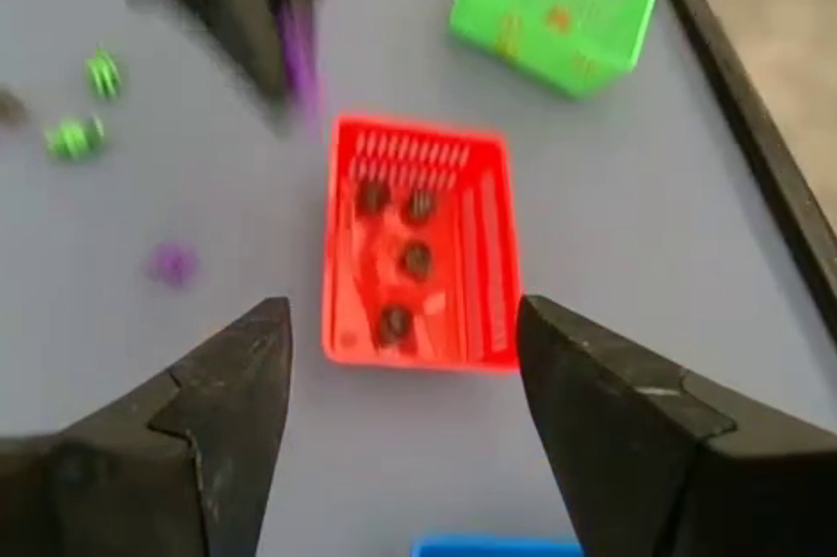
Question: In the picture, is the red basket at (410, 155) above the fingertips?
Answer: yes

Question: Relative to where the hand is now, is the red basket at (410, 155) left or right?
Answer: right

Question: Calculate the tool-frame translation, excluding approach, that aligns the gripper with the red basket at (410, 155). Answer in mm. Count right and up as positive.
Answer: 31, -29

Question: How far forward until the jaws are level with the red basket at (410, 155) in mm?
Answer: 281

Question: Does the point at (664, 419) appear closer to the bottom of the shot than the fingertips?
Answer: yes

